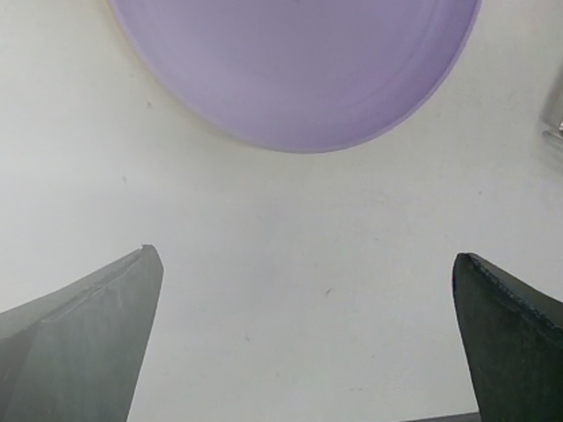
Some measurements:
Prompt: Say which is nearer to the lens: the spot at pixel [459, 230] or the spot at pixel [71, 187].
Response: the spot at pixel [71, 187]

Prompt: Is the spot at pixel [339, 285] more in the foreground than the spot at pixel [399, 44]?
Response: no

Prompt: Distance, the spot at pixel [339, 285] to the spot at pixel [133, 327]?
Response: about 22.7 cm

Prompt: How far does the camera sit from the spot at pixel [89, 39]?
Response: about 23.9 cm

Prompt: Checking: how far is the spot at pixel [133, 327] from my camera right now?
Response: about 13.4 cm

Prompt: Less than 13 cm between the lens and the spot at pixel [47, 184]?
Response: no

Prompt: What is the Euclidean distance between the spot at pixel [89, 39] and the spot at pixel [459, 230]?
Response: about 27.5 cm

